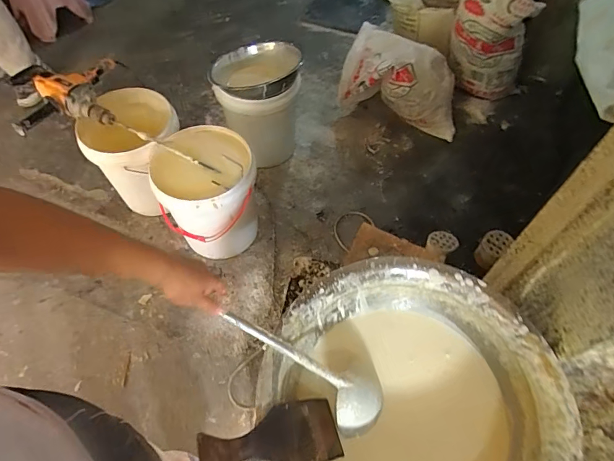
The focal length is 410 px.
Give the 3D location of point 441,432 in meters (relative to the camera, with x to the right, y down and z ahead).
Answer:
(0.212, 0.318, 0.648)

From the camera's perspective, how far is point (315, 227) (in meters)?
1.46

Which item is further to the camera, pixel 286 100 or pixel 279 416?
pixel 286 100

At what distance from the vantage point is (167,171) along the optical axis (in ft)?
3.86

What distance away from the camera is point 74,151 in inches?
67.32

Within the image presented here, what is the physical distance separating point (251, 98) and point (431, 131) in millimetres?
770

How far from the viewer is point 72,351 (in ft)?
4.05

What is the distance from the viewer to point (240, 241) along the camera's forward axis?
133.9 centimetres

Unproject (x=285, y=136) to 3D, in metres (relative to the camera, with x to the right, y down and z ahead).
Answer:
(-0.081, -0.347, 1.507)

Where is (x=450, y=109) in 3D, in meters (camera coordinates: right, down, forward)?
(0.581, -0.491, 1.662)

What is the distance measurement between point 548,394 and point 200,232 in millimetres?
966

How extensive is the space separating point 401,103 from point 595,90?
62.5 cm

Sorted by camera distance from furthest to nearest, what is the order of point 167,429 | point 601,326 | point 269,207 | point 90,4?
1. point 90,4
2. point 269,207
3. point 167,429
4. point 601,326

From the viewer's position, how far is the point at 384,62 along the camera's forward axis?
61.03 inches

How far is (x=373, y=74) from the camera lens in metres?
1.59

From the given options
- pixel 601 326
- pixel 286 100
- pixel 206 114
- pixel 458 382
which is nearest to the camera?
pixel 601 326

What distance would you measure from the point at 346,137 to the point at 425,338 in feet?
3.67

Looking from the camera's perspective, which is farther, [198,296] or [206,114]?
[206,114]

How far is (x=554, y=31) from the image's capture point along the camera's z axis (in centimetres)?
173.1

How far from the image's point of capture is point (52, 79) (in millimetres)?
1207

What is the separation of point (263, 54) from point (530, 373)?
4.182 feet

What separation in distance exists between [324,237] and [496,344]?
0.84 m
